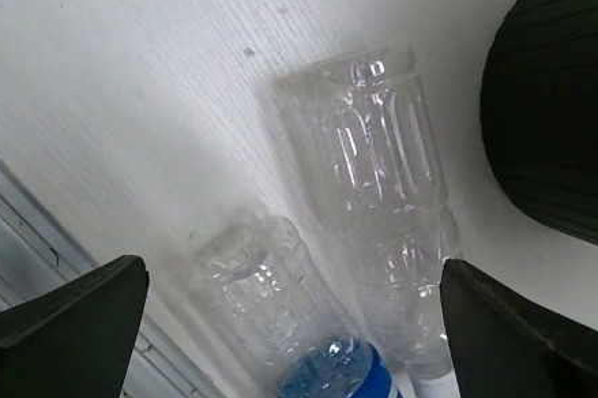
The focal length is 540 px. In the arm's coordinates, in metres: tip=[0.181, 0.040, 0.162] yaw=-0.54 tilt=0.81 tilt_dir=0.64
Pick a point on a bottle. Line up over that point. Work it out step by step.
Bottle: at (288, 330)
Where the gripper would land: (197, 200)
Gap right in the picture ≈ 0.051 m
Gap up in the picture ≈ -0.080 m
Picture right, in the arm's axes = (cos(yaw), sin(yaw)) = (cos(-0.54), sin(-0.54)) = (0.858, -0.514)
Picture up, in the arm's axes = (-sin(yaw), cos(yaw)) = (0.514, 0.858)
Move = gap right × picture right + gap up × picture up = 0.051 × (0.858, -0.514) + (-0.080) × (0.514, 0.858) = (0.003, -0.095) m
Target = tip + move = (0.181, 0.040) + (0.003, -0.095) = (0.184, -0.055) m
Distance to move = √(0.003² + (-0.095)²) = 0.095 m
Lined up before the move (within 0.02 m)? 0.095 ≥ 0.02, so no
